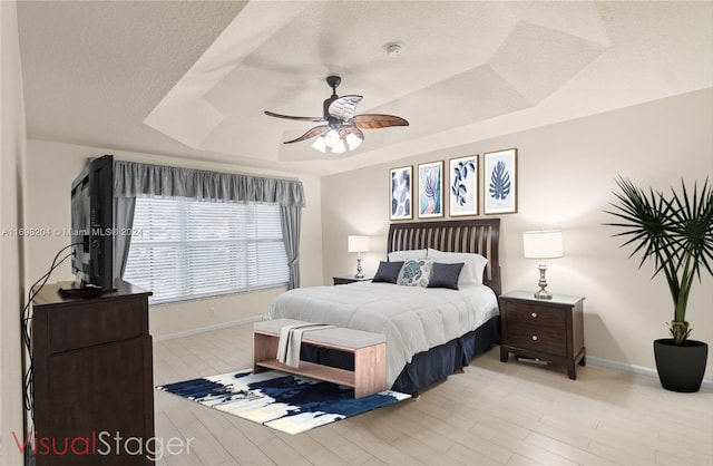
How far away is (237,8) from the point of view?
1909 millimetres

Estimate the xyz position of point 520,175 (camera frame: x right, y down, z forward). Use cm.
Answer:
(187, -65, 436)

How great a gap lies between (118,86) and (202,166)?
2.61m

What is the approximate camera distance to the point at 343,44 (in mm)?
2711

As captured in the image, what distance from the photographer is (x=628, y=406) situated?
114 inches

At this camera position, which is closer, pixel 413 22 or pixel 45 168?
pixel 413 22

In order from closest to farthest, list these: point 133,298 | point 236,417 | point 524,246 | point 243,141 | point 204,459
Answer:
point 133,298, point 204,459, point 236,417, point 524,246, point 243,141

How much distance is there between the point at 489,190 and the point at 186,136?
11.7 feet

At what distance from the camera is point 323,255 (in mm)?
6938

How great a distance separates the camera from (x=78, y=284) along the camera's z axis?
8.00 ft

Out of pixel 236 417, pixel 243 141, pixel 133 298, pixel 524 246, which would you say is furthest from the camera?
pixel 243 141

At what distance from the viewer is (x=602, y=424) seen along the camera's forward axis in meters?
2.62

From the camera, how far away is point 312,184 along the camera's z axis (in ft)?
22.4

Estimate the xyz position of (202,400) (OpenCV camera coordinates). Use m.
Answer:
(-1.22, 1.33, 3.04)

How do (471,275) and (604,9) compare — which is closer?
(604,9)

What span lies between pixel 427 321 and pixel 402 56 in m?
2.14

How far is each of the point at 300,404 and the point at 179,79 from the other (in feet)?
8.41

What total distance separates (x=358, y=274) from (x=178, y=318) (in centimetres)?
255

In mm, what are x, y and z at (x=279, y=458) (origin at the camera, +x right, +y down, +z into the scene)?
(-456, 1328, 2258)

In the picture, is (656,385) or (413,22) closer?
(413,22)

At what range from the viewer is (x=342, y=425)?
2.63 meters

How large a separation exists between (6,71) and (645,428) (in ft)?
12.4

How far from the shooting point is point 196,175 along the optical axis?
5215mm
